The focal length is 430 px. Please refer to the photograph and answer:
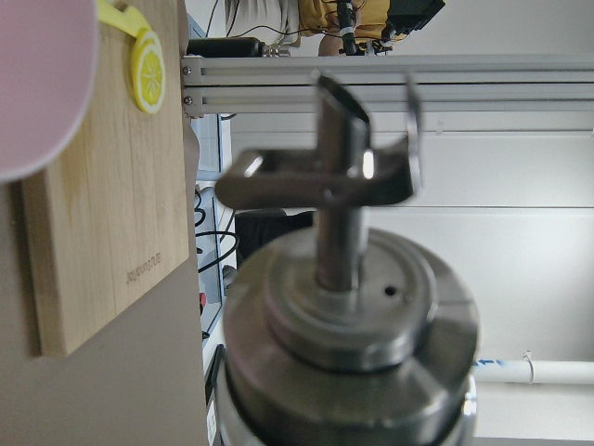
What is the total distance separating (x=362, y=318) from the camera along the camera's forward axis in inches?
5.01

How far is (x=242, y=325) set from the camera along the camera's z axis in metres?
0.140

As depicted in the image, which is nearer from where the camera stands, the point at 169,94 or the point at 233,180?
the point at 233,180

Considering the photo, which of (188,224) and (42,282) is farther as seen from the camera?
(188,224)

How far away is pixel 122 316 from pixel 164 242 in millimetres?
82

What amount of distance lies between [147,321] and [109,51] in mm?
249

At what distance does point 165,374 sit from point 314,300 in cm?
39.7

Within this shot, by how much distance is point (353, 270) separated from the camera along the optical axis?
135 millimetres

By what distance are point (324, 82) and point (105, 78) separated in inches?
9.66

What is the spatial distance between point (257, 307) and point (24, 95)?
8.8 cm

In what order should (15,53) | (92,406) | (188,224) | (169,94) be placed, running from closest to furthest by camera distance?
1. (15,53)
2. (92,406)
3. (169,94)
4. (188,224)

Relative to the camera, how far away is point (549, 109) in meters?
0.493

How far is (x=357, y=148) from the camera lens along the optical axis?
4.96 inches

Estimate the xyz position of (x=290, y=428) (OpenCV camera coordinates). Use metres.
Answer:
(-0.002, 0.059, 0.123)

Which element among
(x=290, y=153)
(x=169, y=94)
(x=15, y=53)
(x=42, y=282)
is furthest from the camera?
(x=169, y=94)

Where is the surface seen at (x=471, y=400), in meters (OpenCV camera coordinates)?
(0.063, 0.066, 0.157)

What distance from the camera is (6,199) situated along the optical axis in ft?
0.778

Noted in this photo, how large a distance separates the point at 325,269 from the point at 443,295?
42mm

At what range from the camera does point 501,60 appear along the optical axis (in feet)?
1.572

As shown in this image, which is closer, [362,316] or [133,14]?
[362,316]

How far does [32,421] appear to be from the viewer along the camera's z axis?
259 millimetres

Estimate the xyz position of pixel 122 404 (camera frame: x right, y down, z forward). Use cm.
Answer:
(-15.3, 16.0, 37.5)

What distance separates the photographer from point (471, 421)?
0.154 metres
